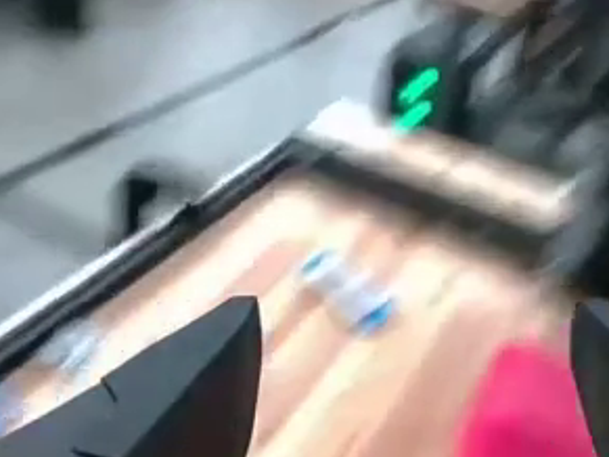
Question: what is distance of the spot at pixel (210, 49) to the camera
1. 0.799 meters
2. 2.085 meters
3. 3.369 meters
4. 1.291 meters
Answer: 3

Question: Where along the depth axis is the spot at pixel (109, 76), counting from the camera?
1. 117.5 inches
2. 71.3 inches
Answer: 1

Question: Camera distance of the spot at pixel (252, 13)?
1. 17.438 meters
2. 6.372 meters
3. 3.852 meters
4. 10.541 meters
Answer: 3

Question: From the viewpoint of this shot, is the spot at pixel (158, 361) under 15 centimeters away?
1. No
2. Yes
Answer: 2

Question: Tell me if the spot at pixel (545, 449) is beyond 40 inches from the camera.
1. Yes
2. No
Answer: 2

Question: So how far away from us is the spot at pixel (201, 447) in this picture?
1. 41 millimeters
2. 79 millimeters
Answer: 2

